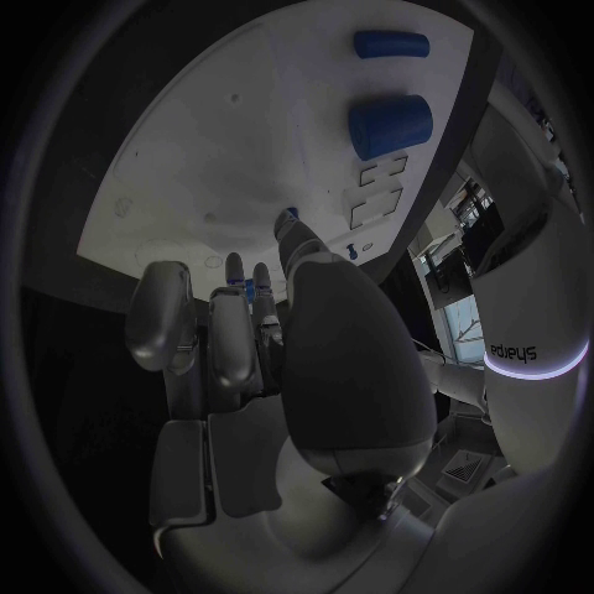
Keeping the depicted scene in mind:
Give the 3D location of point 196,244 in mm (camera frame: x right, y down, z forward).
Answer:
(-104, -45, 158)

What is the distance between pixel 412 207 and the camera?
0.734 feet

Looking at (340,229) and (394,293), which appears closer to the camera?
(340,229)

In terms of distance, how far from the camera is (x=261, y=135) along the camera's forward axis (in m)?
0.084

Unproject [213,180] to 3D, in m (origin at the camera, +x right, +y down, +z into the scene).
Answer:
(-0.055, -0.064, 0.096)

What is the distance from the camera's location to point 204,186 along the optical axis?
0.097 metres

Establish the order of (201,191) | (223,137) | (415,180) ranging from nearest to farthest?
1. (223,137)
2. (201,191)
3. (415,180)

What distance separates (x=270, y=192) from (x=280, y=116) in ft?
0.169

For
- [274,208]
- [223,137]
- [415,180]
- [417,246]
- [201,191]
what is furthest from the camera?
[417,246]

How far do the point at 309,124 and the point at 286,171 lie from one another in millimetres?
34

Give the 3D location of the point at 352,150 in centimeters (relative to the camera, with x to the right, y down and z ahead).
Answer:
(5.2, -10.3, 12.0)

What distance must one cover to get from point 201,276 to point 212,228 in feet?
0.328

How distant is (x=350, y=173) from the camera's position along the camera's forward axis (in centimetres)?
14.4

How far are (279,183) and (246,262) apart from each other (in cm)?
11.7

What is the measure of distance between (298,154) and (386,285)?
1.370 meters

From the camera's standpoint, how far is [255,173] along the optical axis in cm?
10.5

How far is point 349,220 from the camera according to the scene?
0.182 m

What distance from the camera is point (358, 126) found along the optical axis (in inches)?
3.38

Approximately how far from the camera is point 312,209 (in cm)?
17.1

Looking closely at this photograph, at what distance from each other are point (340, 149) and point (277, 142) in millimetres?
61

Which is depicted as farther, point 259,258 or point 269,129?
point 259,258

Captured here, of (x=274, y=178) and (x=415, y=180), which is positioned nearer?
(x=274, y=178)

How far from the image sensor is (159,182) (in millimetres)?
77
